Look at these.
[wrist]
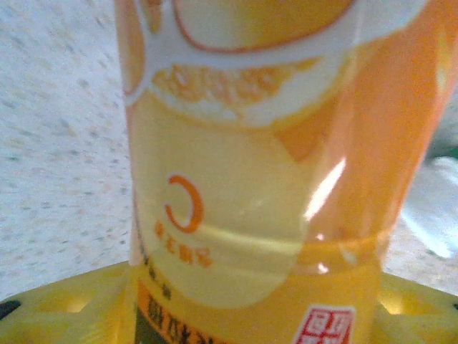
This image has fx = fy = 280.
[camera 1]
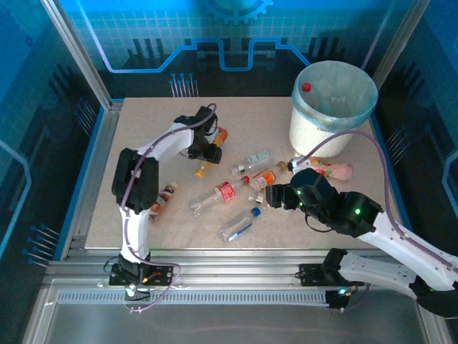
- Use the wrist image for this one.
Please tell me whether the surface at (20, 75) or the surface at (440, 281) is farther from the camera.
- the surface at (440, 281)
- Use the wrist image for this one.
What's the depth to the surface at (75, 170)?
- 13.9 cm
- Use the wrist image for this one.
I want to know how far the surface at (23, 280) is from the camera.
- 15.0 cm
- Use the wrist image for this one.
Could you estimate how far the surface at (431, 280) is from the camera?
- 16.8 cm
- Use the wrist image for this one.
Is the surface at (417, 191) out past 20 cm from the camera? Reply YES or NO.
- NO
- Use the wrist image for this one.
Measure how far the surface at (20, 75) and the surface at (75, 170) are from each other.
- 4.9 cm
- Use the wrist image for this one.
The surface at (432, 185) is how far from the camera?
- 12.2 cm
